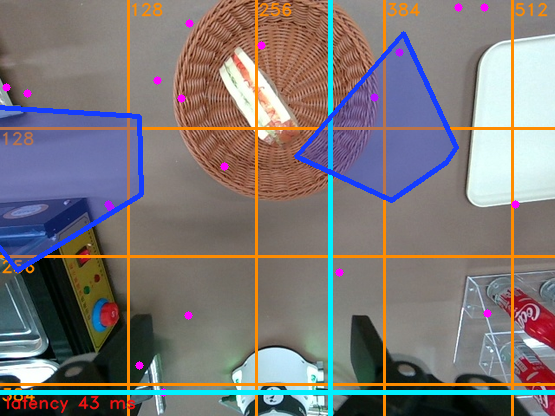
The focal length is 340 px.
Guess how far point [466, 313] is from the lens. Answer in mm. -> 691
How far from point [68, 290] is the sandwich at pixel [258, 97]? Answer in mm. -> 413
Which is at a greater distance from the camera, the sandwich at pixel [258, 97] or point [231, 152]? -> point [231, 152]
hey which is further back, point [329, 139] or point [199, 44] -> point [329, 139]
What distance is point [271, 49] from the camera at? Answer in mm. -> 487
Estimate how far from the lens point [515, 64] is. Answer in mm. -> 511
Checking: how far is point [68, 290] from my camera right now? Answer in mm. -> 518
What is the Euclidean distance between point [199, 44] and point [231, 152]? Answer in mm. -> 164
